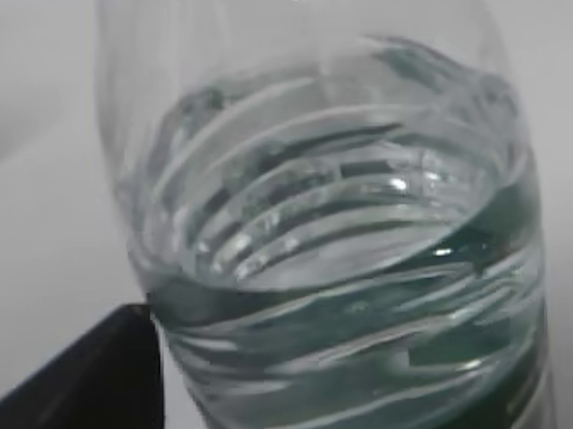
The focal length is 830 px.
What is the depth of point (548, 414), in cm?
13.6
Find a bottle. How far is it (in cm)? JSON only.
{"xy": [319, 392], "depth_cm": 10.9}
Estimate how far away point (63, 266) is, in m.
0.283
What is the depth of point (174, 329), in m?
0.116
